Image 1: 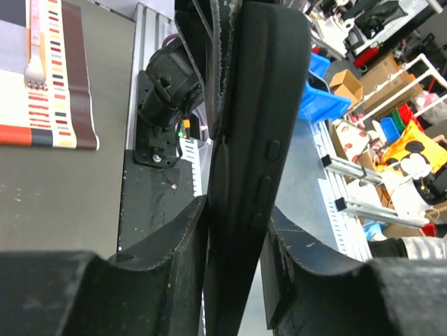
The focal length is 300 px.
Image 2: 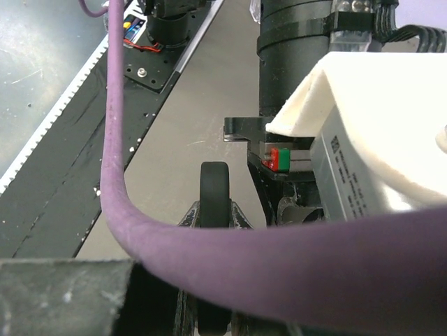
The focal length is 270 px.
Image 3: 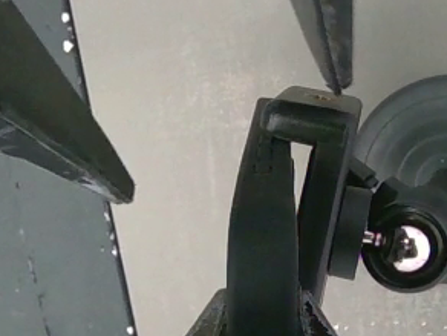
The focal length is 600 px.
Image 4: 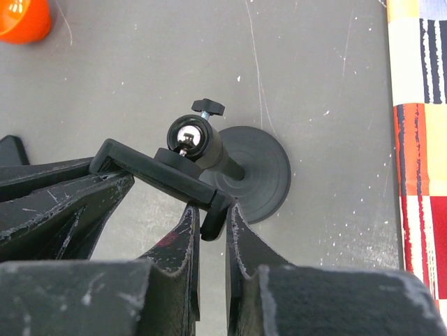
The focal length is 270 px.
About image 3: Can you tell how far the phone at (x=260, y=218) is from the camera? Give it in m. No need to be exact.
0.1 m
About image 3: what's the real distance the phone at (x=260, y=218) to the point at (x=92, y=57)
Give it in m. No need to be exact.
0.3 m
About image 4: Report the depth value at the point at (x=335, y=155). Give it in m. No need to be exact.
0.3 m
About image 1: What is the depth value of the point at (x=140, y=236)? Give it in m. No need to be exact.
0.4 m
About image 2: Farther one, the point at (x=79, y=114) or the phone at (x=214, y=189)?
the point at (x=79, y=114)
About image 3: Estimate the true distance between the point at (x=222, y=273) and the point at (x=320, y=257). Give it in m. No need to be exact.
0.2 m
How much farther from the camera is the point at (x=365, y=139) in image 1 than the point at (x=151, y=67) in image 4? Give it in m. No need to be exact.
2.0 m
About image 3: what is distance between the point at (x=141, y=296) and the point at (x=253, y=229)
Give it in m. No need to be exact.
0.3 m
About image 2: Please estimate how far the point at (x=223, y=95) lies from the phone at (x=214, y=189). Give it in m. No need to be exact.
0.3 m
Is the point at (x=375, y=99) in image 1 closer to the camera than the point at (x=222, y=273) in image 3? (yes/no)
no
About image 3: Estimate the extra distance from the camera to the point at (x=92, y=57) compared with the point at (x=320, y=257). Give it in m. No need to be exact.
0.2 m
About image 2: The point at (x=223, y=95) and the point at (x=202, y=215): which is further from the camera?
the point at (x=223, y=95)
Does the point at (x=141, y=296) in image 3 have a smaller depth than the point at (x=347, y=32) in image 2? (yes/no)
no
